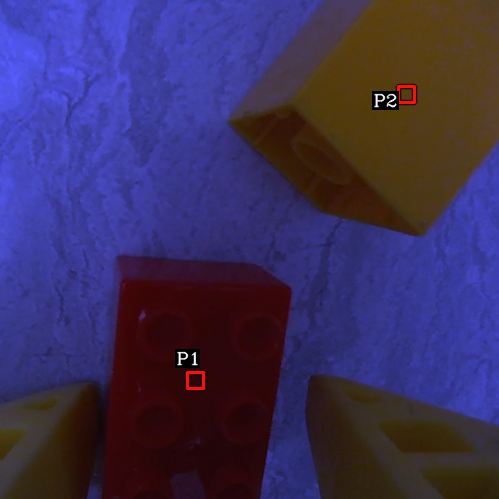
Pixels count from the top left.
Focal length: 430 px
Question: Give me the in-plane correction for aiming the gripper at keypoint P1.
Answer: 0.2 centimeters left and 1.6 centimeters up, roughly.

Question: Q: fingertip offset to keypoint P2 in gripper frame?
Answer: I'd say 3.0 centimeters right, 6.4 centimeters up and 0.3 centimeters back.

